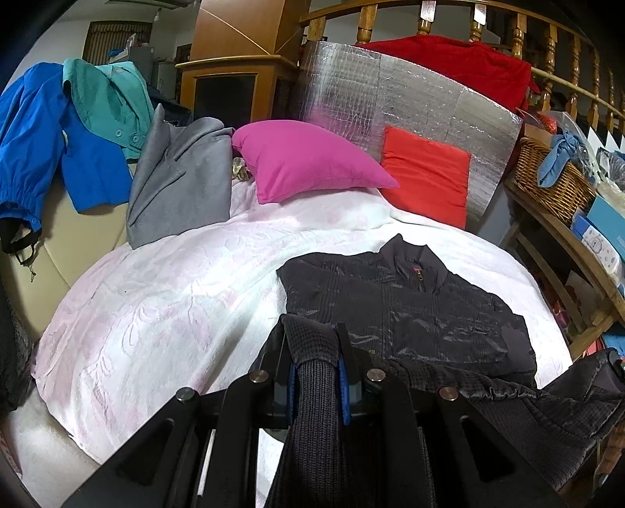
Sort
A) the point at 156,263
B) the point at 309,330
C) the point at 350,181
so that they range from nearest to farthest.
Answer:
the point at 309,330, the point at 156,263, the point at 350,181

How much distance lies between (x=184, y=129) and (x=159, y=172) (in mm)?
211

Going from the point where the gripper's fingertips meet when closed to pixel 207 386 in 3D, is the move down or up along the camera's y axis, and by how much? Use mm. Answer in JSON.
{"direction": "down", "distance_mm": 107}

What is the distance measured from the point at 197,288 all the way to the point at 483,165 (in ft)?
3.769

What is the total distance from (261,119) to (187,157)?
0.361 m

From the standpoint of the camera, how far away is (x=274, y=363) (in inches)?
3.29

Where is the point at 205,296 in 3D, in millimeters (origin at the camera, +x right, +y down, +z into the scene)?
(-166, 45, 346)

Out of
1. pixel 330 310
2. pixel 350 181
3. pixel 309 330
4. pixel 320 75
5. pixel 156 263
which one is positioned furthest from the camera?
pixel 320 75

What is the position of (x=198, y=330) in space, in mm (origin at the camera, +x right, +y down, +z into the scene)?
(-158, 88, 297)

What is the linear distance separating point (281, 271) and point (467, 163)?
3.065 feet

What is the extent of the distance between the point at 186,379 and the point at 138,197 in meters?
0.420

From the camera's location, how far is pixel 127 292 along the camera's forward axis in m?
0.322

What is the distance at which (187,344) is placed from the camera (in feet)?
0.910

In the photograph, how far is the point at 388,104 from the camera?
2.536 feet

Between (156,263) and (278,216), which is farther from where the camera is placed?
(278,216)

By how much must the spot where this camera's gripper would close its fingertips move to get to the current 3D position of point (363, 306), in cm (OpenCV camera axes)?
(7.3, 2.2, 20.4)

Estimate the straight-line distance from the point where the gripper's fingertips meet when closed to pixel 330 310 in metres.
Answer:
0.194

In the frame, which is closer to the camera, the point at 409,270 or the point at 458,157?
the point at 409,270

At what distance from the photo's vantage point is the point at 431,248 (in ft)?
1.909

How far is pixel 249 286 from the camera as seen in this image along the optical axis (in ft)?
1.214

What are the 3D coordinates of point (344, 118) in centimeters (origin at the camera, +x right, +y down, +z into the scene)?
(13.5, -61.5, 85.7)

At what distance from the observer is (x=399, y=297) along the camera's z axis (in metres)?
0.357

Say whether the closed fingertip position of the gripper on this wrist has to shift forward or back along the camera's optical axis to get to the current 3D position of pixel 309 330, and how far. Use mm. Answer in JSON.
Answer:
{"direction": "back", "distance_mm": 29}

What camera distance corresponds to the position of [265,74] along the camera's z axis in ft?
2.022

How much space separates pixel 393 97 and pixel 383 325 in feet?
2.965

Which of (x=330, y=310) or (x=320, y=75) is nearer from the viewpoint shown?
(x=330, y=310)

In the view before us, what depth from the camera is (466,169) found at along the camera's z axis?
804 millimetres
